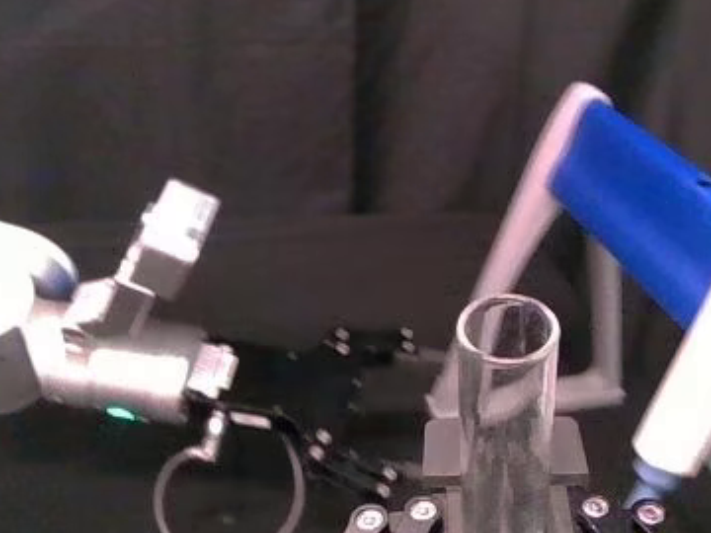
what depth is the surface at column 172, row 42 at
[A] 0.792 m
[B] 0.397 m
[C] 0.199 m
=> A
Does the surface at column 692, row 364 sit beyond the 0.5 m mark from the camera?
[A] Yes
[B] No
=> B
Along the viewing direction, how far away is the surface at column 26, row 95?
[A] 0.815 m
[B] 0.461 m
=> A
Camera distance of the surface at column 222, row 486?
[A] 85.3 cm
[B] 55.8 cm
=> B
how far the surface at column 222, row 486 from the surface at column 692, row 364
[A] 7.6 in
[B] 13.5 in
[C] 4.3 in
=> B
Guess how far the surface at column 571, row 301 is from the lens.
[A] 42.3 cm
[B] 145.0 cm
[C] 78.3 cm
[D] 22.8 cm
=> C
